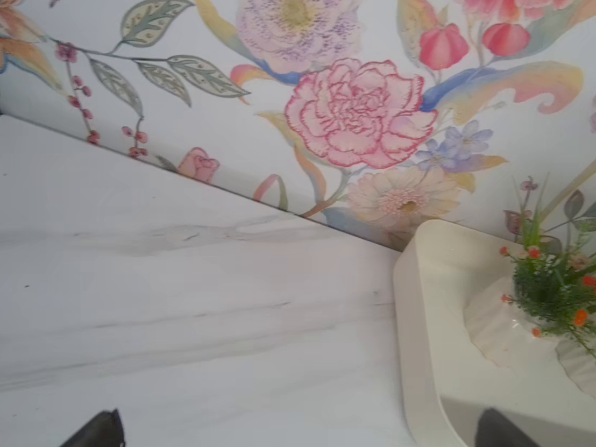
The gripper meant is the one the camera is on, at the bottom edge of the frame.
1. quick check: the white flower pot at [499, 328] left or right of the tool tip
Right
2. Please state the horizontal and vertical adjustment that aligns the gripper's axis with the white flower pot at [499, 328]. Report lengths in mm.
234 mm to the right and 202 mm down
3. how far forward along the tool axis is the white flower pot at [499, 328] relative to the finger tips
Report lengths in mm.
About 266 mm
